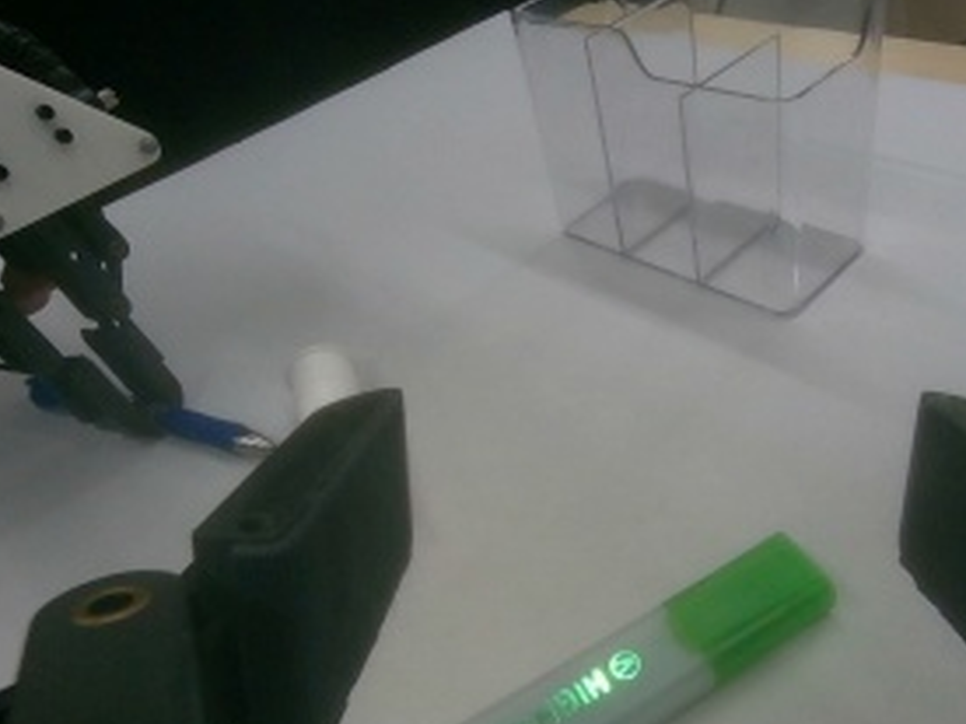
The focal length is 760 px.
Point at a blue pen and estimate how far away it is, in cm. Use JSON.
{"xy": [187, 424], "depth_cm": 29.1}
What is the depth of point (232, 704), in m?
0.066
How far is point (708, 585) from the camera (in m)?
0.198
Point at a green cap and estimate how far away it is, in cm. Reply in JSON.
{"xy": [764, 596], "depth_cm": 19.3}
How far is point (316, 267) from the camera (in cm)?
37.9
